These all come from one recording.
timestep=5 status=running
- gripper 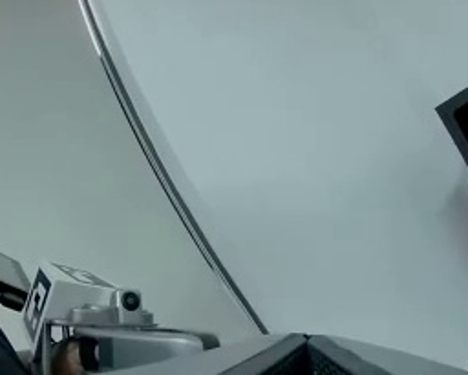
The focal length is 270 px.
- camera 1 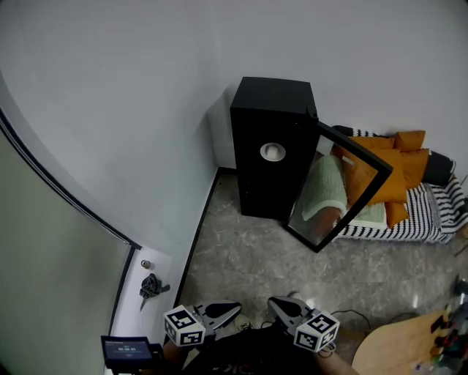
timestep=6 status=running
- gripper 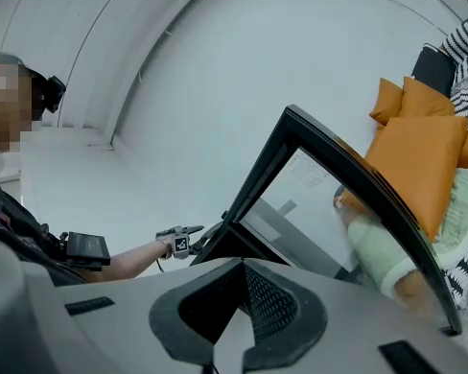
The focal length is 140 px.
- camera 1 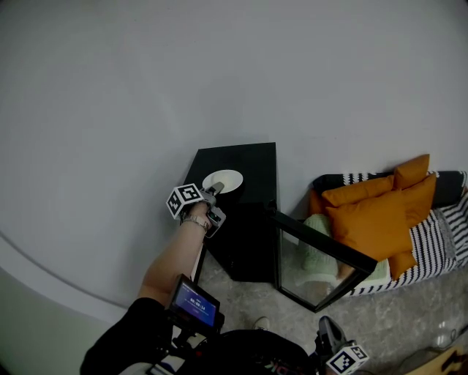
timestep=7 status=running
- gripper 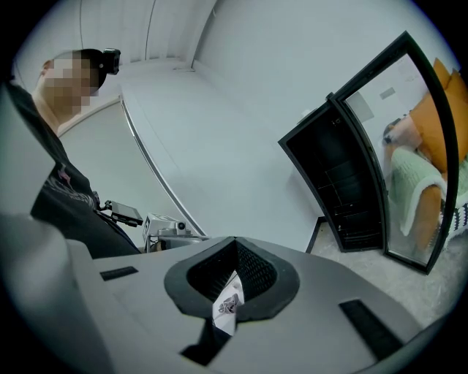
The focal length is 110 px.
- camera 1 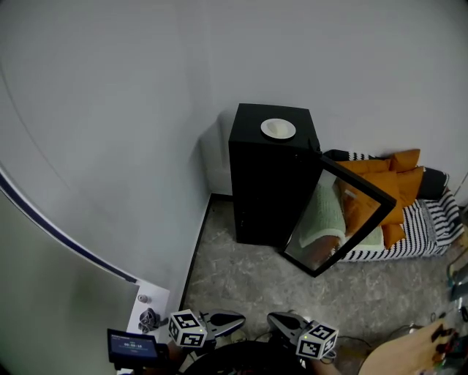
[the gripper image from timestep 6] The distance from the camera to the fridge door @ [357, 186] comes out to 16 centimeters.
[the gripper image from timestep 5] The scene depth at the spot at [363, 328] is 72 centimeters.
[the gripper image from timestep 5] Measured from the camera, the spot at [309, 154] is 87 centimeters away.
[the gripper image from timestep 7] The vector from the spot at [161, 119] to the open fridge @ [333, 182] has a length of 145 centimeters.
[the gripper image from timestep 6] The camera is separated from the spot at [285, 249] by 39 centimeters.
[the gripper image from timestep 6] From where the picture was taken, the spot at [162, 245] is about 46 centimeters away.
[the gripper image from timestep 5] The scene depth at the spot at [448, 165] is 99 centimeters.
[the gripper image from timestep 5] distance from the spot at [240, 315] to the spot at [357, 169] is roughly 64 centimeters
